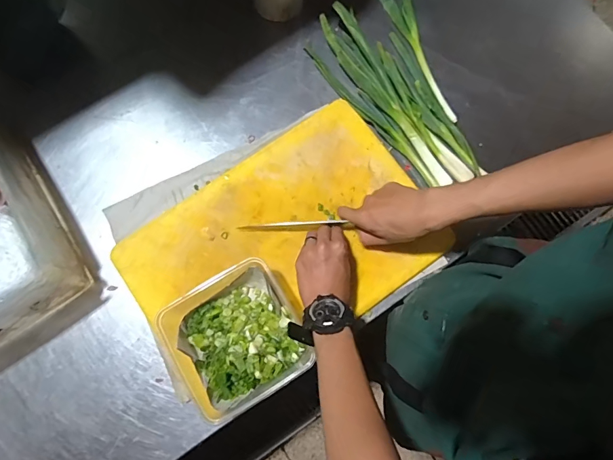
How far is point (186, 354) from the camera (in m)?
0.491
